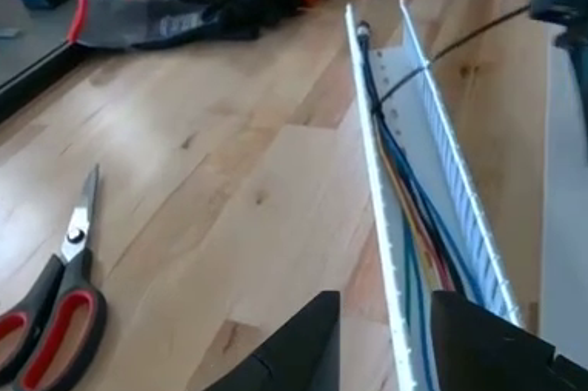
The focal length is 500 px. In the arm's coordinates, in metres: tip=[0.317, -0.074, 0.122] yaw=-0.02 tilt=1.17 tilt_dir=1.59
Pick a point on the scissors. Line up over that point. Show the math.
Scissors: at (62, 297)
Where the gripper would land: below the picture
Gap right in the picture ≈ -0.181 m
Gap up in the picture ≈ 0.114 m
Picture right, in the arm's axes = (cos(yaw), sin(yaw)) = (cos(-0.02), sin(-0.02)) = (1.000, -0.020)
Picture up, in the arm's axes = (-sin(yaw), cos(yaw)) = (0.020, 1.000)
Move = gap right × picture right + gap up × picture up = -0.181 × (1.000, -0.020) + 0.114 × (0.020, 1.000) = (-0.179, 0.118) m
Goal = tip + move = (0.317, -0.074) + (-0.179, 0.118) = (0.138, 0.044) m
Distance to move = √((-0.179)² + 0.118²) = 0.214 m
Lined up to begin with (within 0.02 m)? 0.214 ≥ 0.02, so no
